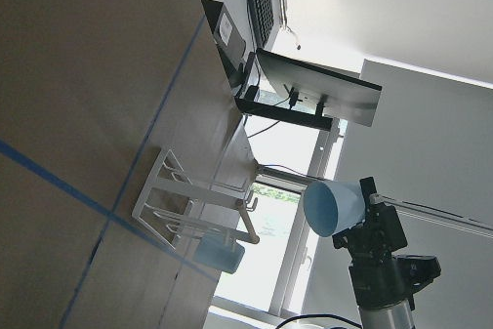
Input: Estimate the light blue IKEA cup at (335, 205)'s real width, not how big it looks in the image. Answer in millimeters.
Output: Around 92 mm.
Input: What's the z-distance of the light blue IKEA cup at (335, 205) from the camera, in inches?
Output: Around 26 in.
